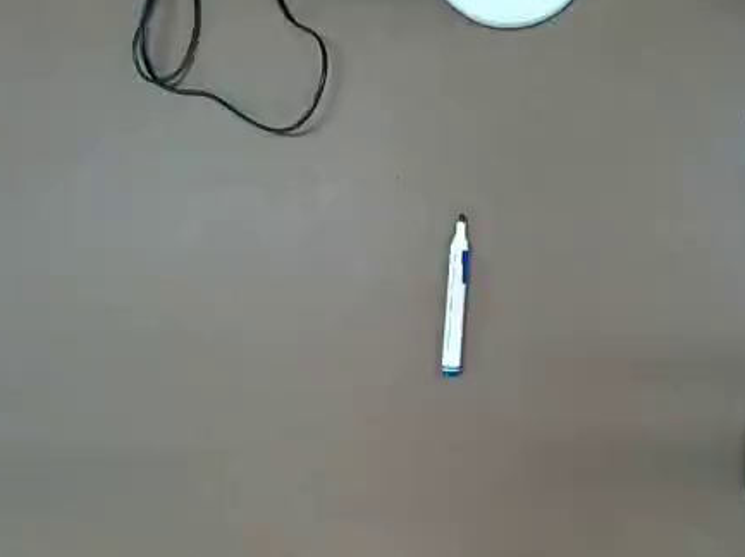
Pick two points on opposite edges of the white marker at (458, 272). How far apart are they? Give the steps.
Actual size ≈ 13.7 cm
Opposite edges: (450, 377), (463, 216)
Apparent size = √((463 - 450)² + (377 - 216)²) = 162 px
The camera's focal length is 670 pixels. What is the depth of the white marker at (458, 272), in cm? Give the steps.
Distance = focal length · actual size / apparent size = 670 · 13.7 / 162 = 56.7 cm
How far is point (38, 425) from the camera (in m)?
0.602
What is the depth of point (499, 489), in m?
0.594
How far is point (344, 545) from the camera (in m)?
0.606
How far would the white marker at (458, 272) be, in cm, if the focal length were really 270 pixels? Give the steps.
Distance = focal length · actual size / apparent size = 270 · 13.7 / 162 = 22.8 cm
